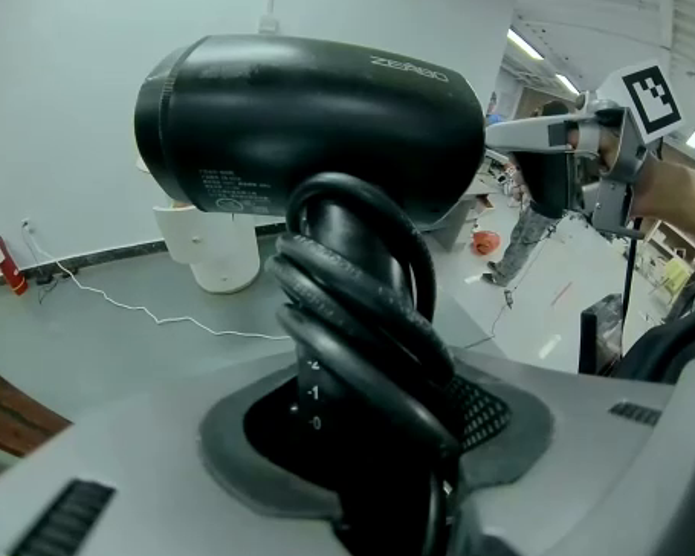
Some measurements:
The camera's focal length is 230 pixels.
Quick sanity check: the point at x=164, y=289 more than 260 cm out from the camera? No
